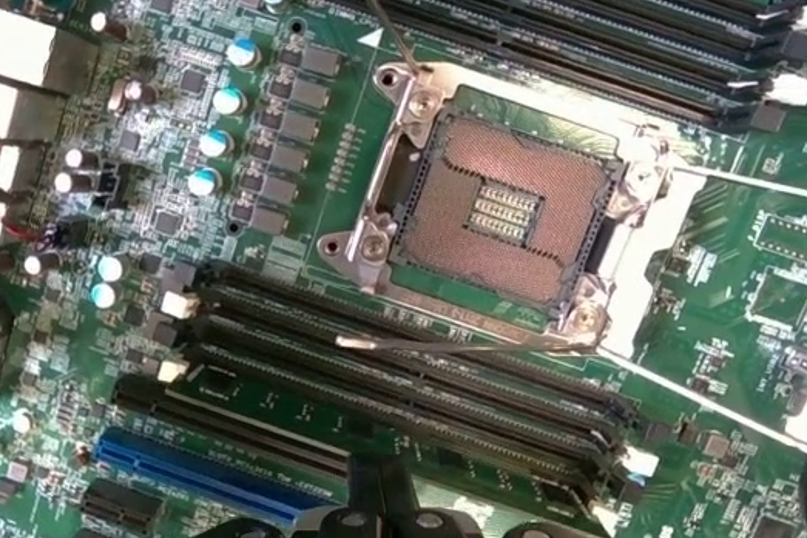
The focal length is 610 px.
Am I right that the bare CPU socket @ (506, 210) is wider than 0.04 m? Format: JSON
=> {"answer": true}
